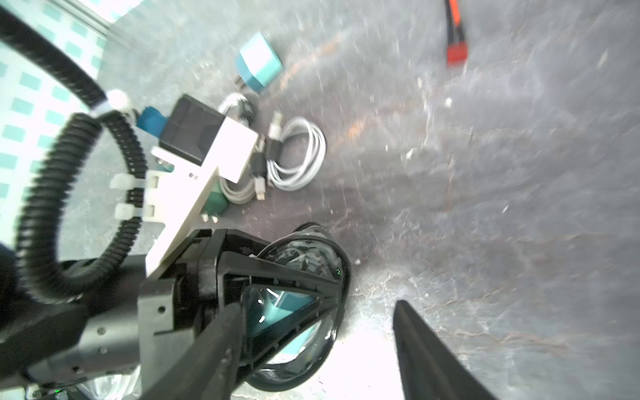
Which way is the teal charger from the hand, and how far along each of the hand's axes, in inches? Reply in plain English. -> 2.6 inches left, 3.8 inches up and 8.8 inches forward in the hand's frame.
